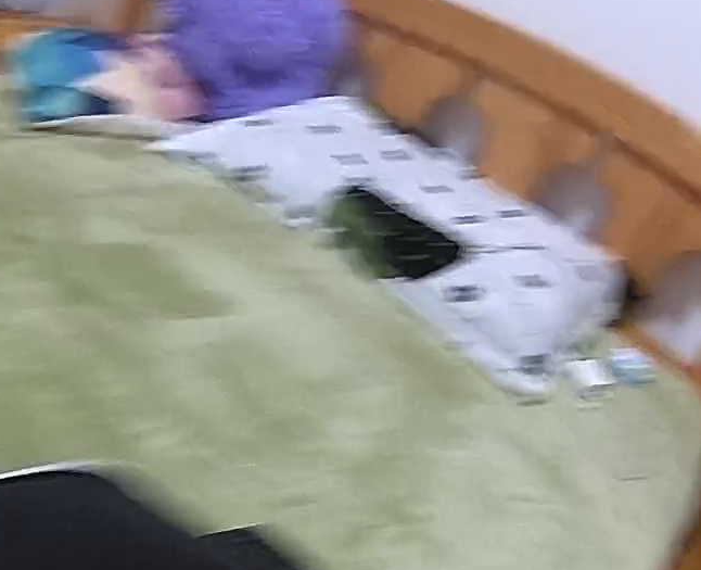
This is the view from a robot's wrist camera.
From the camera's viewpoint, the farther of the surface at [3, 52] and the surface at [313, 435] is the surface at [3, 52].
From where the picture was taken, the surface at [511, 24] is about 110.1 centimetres away.
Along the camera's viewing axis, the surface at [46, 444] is 38.4 centimetres out.
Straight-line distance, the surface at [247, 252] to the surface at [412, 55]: 63.0 centimetres.
